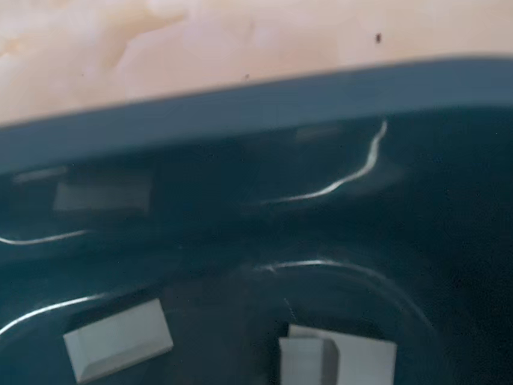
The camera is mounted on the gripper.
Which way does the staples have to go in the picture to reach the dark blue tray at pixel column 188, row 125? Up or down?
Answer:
up
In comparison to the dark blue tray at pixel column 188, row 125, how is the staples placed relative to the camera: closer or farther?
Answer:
farther
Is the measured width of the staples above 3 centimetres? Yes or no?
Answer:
No
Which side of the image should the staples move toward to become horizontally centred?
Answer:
right
